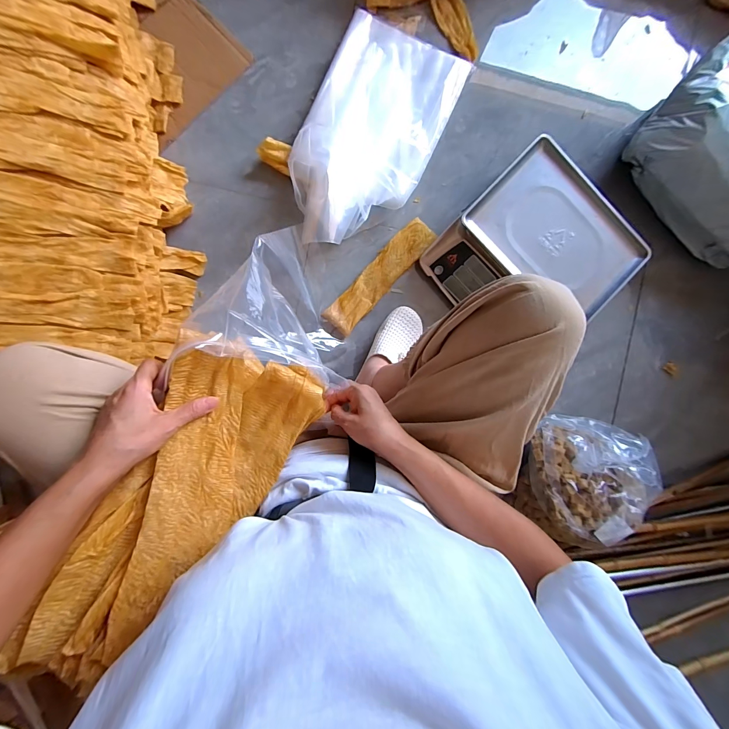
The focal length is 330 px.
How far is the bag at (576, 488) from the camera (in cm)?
69.0
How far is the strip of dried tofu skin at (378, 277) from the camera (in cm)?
73.3
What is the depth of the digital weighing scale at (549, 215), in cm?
70.7
